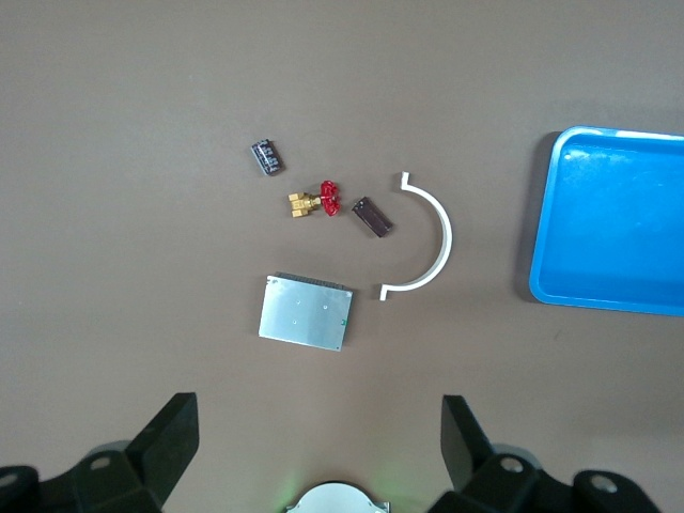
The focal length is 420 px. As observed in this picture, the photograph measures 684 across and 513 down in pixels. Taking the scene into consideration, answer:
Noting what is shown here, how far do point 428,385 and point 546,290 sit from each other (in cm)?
24.5

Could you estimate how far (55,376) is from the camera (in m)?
0.701

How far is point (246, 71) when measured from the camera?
0.606 metres

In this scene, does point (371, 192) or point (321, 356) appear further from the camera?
point (321, 356)

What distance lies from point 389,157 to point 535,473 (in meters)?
0.565

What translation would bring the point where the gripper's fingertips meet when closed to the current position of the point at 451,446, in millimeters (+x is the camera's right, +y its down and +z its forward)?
(46, 0, -26)

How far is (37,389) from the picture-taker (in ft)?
2.314

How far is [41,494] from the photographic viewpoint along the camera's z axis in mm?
100

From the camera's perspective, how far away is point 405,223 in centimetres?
64.5

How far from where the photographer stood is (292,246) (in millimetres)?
654

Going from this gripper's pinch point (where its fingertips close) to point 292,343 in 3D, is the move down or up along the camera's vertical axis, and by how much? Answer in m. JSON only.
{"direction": "down", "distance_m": 0.074}

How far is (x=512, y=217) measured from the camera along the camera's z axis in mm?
640

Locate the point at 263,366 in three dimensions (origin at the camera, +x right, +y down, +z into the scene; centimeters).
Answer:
(-13.7, 17.6, 69.2)

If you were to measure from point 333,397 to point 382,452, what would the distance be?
0.441 feet

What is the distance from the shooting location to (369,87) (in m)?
0.608

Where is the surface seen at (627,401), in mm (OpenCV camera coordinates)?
(479, 238, 696)

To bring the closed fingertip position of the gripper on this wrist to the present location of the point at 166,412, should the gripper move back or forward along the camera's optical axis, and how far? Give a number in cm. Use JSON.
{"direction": "back", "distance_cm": 3.0}

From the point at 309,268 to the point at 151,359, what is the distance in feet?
1.022

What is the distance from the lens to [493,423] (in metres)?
0.706

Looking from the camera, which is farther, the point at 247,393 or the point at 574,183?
the point at 247,393

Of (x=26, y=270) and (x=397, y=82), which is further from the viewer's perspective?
(x=26, y=270)

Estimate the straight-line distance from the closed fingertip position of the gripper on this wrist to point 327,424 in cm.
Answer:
58.9

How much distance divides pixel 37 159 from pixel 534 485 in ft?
2.544

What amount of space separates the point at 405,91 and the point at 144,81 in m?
0.387

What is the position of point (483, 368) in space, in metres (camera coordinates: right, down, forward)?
(0.230, 0.179, 0.687)
